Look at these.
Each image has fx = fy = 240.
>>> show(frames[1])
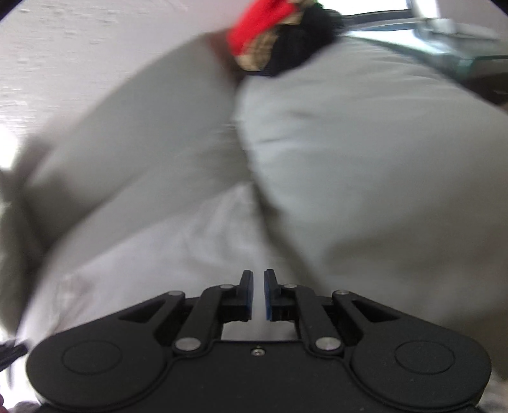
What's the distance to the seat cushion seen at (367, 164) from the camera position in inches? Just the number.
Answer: 6.2
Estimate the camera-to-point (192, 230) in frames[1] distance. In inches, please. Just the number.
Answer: 9.9
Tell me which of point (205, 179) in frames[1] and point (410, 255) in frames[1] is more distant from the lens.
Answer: point (205, 179) in frames[1]
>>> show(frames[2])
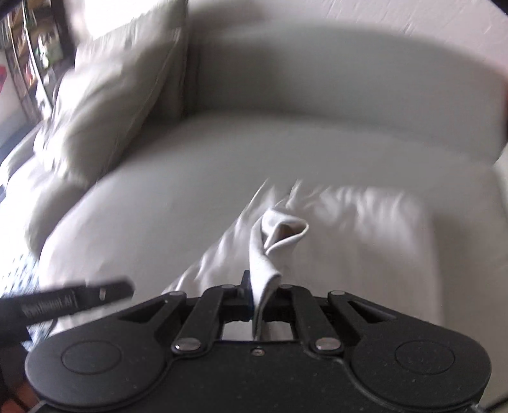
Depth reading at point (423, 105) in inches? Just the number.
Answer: 14.8
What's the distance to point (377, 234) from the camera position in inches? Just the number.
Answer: 9.1
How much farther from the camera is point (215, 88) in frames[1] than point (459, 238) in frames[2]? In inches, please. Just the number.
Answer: 10.7
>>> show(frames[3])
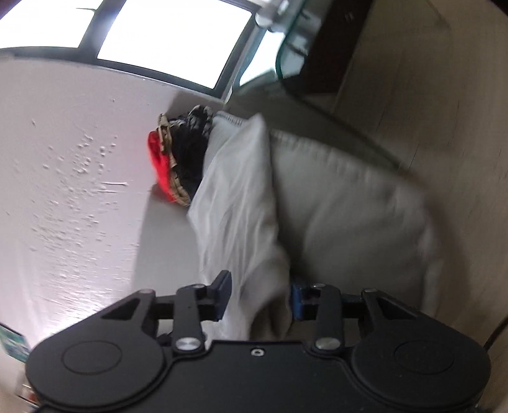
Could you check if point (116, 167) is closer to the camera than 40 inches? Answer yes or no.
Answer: Yes.
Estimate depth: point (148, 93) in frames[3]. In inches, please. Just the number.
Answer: 27.0
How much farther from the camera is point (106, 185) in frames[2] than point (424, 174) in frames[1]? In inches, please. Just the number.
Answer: 11.1
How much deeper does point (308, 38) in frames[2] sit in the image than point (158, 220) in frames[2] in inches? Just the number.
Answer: 5.7
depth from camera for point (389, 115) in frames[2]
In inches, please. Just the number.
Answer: 16.6
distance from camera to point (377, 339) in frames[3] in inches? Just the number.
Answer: 2.0
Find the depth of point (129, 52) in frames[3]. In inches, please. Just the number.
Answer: 26.3
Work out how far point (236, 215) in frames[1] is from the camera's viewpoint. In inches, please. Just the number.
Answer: 9.4
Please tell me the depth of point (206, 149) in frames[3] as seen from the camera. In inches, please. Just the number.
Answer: 20.4
